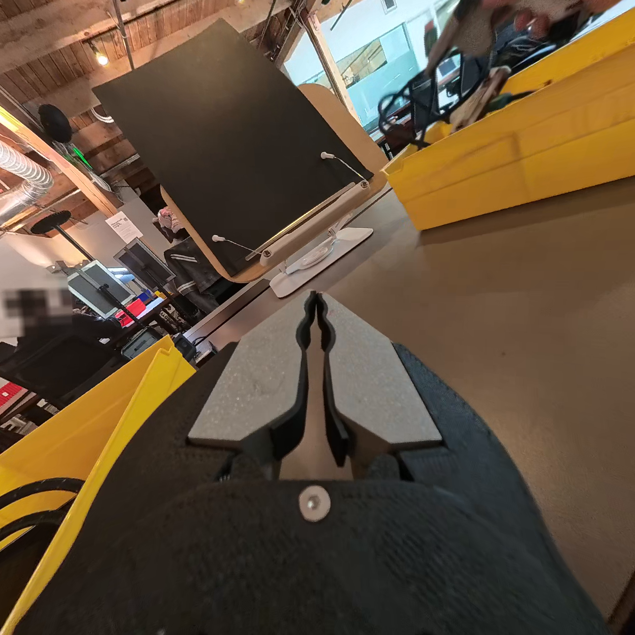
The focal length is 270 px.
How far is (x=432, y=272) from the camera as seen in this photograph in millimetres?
295

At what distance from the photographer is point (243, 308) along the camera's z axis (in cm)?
60.5

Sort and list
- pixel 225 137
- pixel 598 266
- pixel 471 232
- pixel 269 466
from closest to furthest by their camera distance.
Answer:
pixel 269 466 → pixel 598 266 → pixel 471 232 → pixel 225 137

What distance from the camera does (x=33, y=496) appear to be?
0.859ft

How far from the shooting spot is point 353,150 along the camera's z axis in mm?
448

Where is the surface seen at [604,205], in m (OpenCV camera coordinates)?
(0.248, -0.097, 0.230)

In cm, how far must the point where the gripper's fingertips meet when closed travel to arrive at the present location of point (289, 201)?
33.0

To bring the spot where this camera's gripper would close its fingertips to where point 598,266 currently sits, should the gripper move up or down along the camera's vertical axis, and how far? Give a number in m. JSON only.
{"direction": "up", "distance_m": 0.022}

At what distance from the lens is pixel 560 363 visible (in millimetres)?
152

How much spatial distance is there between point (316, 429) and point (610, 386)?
17.5cm

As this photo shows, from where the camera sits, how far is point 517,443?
13.4 cm

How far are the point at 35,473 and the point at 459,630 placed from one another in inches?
16.12

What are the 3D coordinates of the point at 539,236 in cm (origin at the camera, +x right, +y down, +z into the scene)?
(20.5, -7.5, 24.6)

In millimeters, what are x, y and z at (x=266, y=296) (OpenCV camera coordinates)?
(-109, -45, 568)

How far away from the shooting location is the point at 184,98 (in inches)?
18.60

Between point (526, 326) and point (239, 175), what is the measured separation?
0.44 meters

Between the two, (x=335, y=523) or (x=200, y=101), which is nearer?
(x=335, y=523)

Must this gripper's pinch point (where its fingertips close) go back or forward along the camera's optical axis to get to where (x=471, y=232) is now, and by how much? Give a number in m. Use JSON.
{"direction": "forward", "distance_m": 0.164}

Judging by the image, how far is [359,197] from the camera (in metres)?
0.43

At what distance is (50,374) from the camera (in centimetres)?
165.6

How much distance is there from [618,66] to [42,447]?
1.987 feet

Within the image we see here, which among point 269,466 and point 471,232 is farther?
point 471,232

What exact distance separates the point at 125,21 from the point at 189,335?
5056mm

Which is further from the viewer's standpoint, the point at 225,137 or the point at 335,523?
the point at 225,137

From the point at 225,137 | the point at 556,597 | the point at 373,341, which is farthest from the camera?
the point at 225,137

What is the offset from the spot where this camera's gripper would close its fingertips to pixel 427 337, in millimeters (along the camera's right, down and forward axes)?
(93, 32, 71)

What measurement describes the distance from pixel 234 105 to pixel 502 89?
418mm
